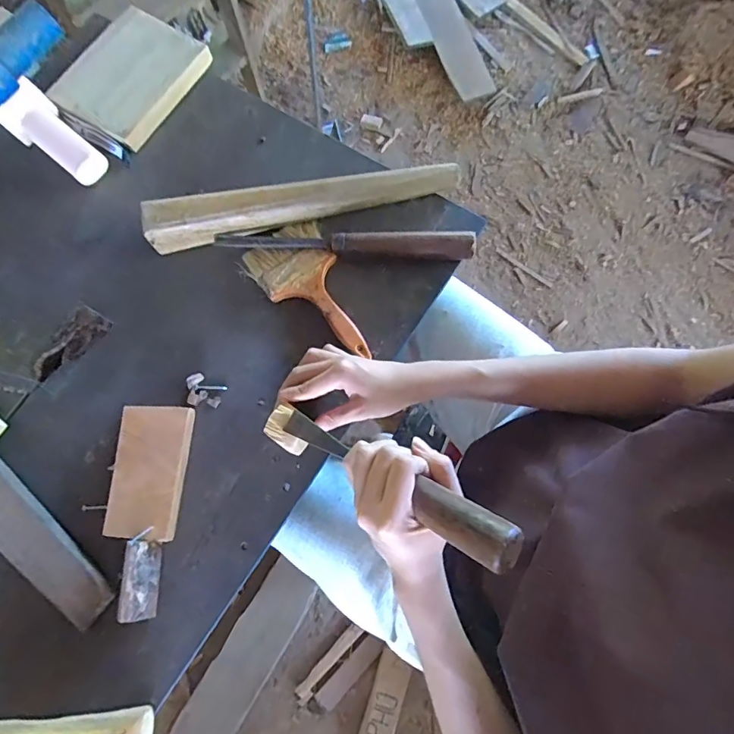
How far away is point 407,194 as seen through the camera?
53.6cm

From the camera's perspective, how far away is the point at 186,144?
1.939 ft

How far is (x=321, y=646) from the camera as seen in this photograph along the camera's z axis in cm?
109.0

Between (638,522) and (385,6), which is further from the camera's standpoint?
(385,6)

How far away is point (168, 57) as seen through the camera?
1.972ft

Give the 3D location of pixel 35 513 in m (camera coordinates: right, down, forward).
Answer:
(-0.336, 0.148, 0.459)

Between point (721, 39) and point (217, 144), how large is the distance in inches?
70.19

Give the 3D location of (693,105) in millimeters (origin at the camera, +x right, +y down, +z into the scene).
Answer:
(1045, -838, 1452)

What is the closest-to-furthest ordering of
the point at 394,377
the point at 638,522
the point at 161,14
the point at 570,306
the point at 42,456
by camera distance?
1. the point at 638,522
2. the point at 394,377
3. the point at 42,456
4. the point at 161,14
5. the point at 570,306

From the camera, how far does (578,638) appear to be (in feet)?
0.876

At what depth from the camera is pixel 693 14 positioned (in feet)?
5.012

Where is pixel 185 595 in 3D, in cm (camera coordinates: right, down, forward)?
(-17.8, 22.4, 44.4)

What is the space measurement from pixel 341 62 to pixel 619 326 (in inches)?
52.54

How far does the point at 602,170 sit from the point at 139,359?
1488 millimetres

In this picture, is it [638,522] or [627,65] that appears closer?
[638,522]

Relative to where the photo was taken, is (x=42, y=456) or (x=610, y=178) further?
(x=610, y=178)

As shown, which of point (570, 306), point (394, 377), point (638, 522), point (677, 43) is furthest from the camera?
point (677, 43)

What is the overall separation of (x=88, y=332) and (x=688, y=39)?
198.3cm

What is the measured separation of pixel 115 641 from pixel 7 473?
207 millimetres

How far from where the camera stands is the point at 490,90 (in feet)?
4.964

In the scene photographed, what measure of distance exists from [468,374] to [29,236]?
0.559 m

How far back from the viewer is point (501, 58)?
5.135 feet

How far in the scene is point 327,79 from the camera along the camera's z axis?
5.178 ft
